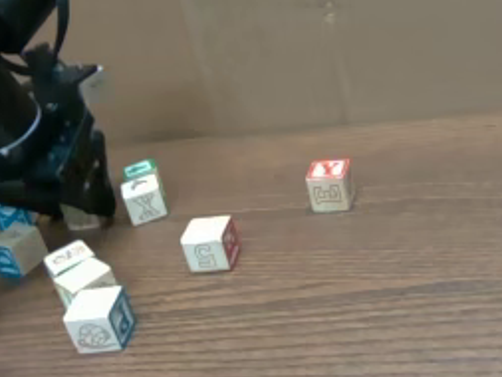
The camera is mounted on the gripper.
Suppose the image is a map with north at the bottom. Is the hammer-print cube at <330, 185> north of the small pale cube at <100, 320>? no
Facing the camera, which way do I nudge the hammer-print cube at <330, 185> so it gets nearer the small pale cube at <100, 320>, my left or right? right
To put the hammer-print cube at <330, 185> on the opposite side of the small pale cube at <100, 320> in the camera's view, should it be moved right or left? left
